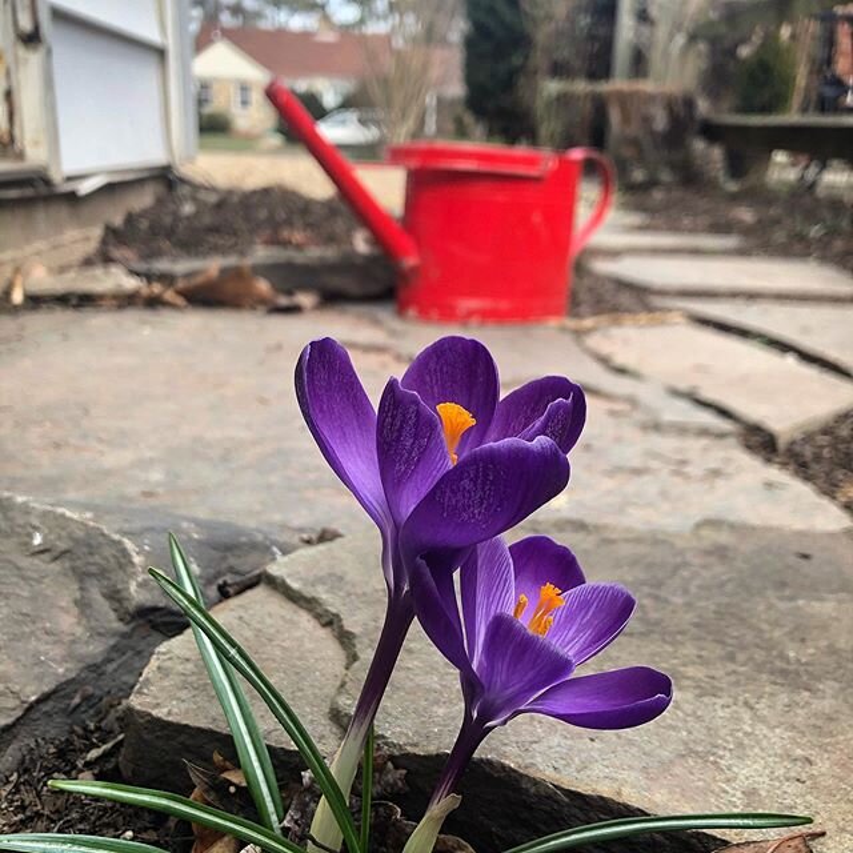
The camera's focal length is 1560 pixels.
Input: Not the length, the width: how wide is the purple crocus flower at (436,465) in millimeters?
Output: Best guess: 57 mm.
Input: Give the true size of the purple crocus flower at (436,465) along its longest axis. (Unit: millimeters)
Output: Roughly 115 mm at its longest.
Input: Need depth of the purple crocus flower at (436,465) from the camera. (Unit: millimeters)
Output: I'd estimate 337 mm.
